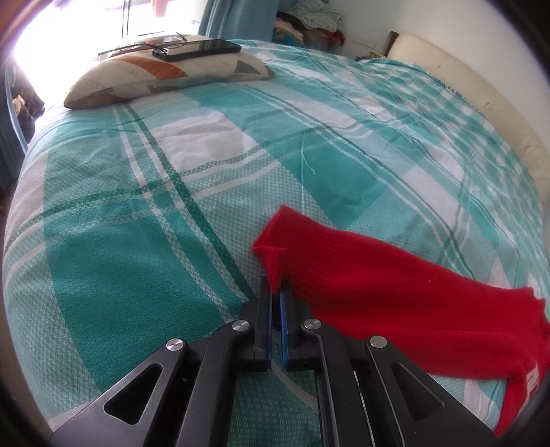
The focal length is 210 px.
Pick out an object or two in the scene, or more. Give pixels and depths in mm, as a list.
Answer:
- red sweater [395, 292]: 101 mm

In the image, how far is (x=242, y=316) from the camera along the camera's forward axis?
8.1 cm

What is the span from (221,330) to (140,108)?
262 mm

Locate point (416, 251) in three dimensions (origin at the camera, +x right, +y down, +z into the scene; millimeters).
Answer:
(109, 17, 134)

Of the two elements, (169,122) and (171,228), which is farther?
(169,122)

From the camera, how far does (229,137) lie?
0.559ft

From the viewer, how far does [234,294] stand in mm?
97

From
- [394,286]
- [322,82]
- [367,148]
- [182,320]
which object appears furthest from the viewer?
[322,82]

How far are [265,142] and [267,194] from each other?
0.206 feet

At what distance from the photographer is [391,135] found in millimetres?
257

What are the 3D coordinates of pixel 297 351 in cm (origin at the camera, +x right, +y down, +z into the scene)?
(0.8, 4.1, 6.3)

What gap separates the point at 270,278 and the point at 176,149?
12.3 centimetres

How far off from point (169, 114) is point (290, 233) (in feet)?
0.612

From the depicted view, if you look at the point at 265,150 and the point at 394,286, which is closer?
the point at 394,286

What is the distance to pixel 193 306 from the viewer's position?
3.36 inches

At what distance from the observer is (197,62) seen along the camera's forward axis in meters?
0.247

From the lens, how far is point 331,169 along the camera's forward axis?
0.558 ft

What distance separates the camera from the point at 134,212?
3.95 inches
